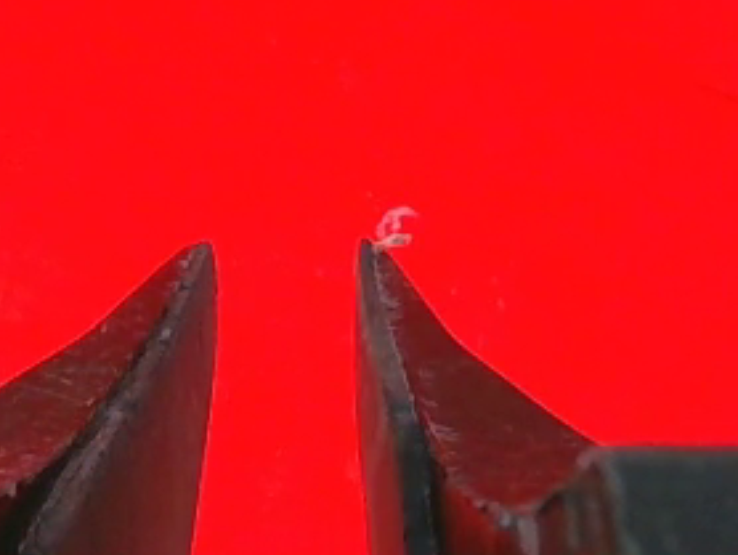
Prompt: Please tell me the depth of the point at (266, 258) as seen from the camera.
a) 0.055 metres
b) 0.091 metres
c) 0.150 metres
d) 0.247 metres
Response: d

Prompt: Guess how far the point at (9, 240) is from the lens.
a) 0.531 metres
b) 0.261 metres
Response: b

Prompt: Looking at this photo, what's the depth of the point at (545, 505)?
a) 0.075 metres
b) 0.042 metres
Response: b

